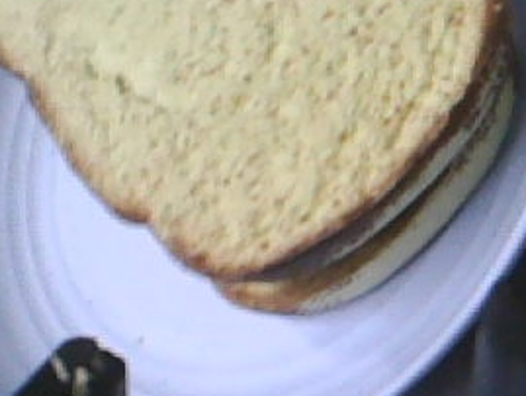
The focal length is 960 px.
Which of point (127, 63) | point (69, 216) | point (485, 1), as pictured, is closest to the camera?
point (485, 1)

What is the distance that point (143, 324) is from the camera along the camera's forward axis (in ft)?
0.945

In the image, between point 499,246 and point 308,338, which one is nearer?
point 499,246

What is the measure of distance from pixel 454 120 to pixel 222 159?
0.177ft

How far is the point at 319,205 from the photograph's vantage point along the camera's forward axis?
0.684ft

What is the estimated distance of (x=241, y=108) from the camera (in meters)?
0.221

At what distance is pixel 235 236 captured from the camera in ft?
0.708

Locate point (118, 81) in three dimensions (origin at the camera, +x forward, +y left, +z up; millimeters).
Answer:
(241, 36, 29)

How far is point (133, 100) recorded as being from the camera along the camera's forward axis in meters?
0.235

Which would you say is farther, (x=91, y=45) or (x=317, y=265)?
(x=91, y=45)

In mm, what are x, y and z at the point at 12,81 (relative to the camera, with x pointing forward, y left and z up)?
(340, 89, 41)

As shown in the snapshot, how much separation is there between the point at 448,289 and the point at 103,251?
12.3 cm

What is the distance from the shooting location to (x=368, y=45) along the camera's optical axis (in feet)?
0.689

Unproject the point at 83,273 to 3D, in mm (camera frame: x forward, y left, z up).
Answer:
(307, 57, -24)

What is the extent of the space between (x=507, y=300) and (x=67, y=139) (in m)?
0.114

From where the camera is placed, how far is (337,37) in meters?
0.214

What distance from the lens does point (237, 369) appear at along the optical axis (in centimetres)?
26.3

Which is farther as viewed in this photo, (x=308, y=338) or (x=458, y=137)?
(x=308, y=338)

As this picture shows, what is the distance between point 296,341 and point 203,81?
74mm

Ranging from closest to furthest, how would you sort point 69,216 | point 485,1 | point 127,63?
1. point 485,1
2. point 127,63
3. point 69,216

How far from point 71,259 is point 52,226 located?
0.053ft

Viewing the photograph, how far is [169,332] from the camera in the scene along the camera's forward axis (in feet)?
0.924
